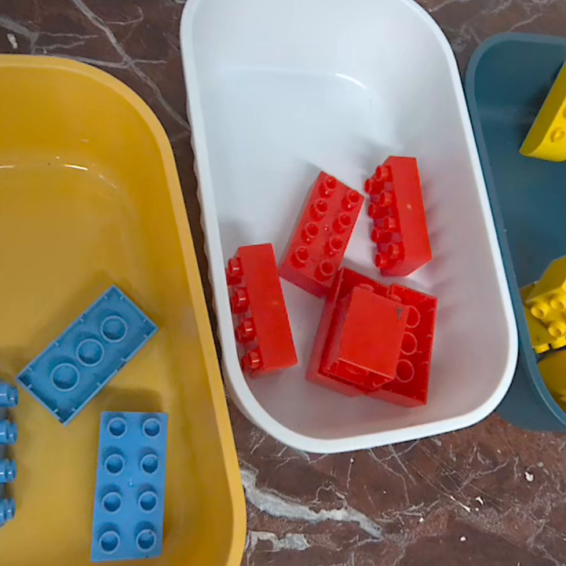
Were the photo reflected across its vertical midline, where would the long blue lego near (136, 434) end up, left or right? Answer: right
Would the test x < width / 2 evaluate to true for the blue brick near (73, 369)? Answer: yes
